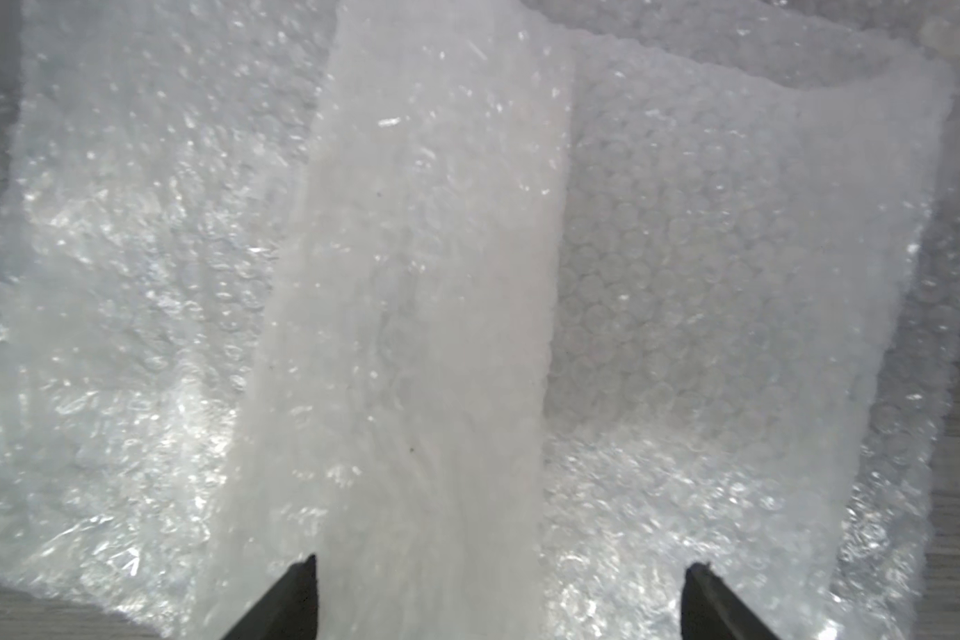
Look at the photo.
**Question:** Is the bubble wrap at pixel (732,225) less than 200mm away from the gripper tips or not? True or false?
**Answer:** true

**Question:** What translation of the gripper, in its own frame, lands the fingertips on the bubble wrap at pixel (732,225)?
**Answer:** right 80mm, up 40mm, forward 104mm

